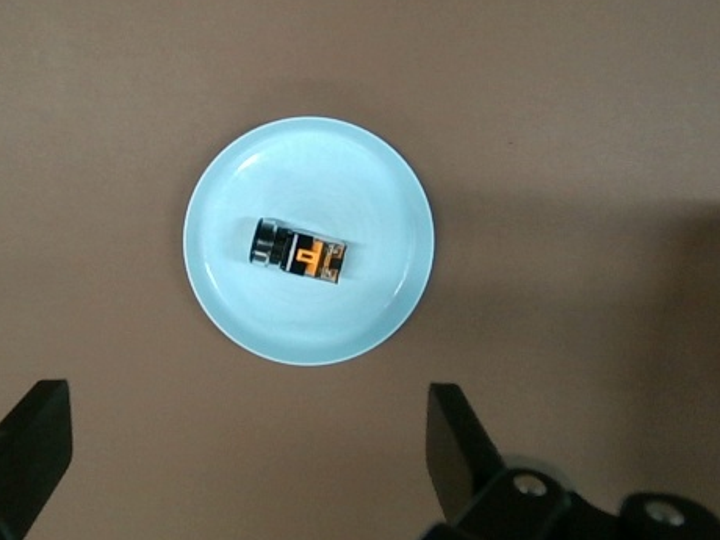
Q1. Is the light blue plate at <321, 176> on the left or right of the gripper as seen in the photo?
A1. The light blue plate at <321, 176>? right.

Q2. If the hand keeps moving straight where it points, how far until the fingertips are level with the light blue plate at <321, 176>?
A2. Close to 30.2 centimetres.

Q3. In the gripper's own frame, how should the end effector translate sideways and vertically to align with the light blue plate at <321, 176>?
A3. The gripper should go 3.6 centimetres right and 4.4 centimetres up.

